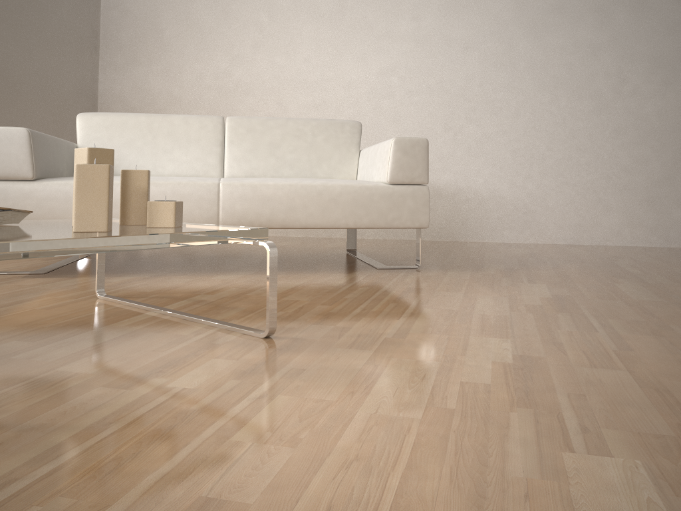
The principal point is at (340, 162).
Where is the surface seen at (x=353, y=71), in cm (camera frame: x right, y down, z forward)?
(10, -69, 445)

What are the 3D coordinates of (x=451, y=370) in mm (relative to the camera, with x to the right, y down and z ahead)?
(208, 392, 1095)

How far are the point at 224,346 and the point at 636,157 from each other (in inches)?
137

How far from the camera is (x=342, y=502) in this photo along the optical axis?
24.6 inches

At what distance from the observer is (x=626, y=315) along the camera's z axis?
162 cm

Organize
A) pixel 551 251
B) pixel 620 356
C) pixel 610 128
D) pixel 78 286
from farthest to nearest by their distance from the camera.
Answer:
pixel 610 128, pixel 551 251, pixel 78 286, pixel 620 356

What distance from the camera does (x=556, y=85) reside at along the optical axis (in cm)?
406

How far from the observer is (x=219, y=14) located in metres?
4.77

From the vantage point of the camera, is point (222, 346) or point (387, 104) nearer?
point (222, 346)

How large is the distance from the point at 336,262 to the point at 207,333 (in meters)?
1.48

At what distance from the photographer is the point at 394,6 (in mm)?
4393

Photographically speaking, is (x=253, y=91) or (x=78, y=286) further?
(x=253, y=91)

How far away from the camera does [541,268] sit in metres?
2.65

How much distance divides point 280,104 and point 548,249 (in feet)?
7.39

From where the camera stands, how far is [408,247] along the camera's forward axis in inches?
143

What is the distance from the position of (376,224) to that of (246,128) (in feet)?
3.17

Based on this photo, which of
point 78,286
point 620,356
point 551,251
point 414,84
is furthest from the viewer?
point 414,84

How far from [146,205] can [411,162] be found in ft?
4.30

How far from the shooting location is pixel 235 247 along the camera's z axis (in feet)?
11.8

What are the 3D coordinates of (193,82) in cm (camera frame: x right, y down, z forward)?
(-121, -65, 480)

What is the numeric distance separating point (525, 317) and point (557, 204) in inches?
104

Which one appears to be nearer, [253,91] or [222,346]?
[222,346]

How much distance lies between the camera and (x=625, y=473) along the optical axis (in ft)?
2.28
